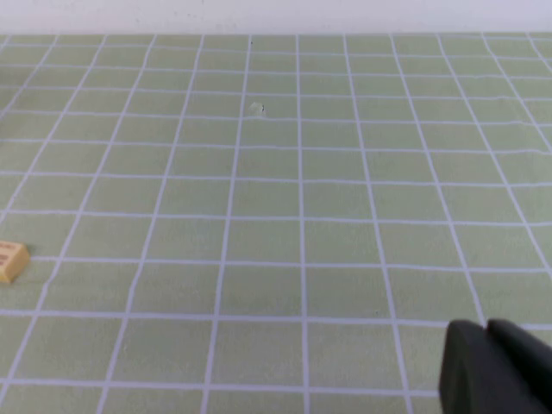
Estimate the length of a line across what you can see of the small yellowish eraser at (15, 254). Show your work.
Physical span ≈ 2.0 cm
Endpoints: (15, 243), (15, 277)
Span in pixels = 277 − 243 = 34 px
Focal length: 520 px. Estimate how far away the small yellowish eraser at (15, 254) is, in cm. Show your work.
Distance from the camera = focal length × physical span ÷ span in pixels = 520 × 2.0 ÷ 34 = 30.6 cm
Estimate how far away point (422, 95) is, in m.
0.487
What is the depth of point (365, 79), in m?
0.504
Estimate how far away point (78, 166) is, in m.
0.395
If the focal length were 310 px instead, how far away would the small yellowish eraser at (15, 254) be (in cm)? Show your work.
Distance from the camera = focal length × physical span ÷ span in pixels = 310 × 2.0 ÷ 34 = 18.2 cm
